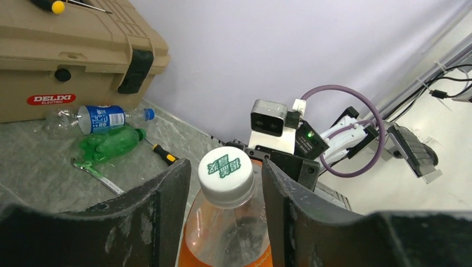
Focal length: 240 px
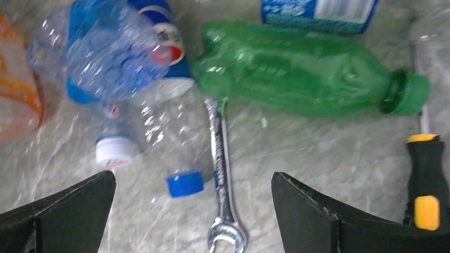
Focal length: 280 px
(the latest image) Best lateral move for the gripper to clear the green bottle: left.
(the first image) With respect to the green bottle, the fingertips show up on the right side of the frame.
